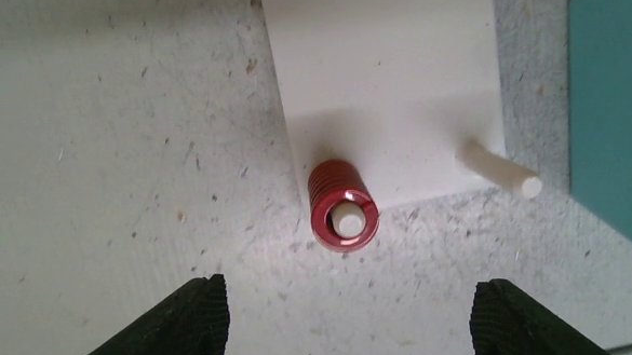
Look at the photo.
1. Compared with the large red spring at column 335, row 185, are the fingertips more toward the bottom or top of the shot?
Bottom.
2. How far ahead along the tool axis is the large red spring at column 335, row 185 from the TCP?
9.0 centimetres.
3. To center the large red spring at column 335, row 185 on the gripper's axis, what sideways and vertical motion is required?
Left 0.9 centimetres and down 2.1 centimetres.
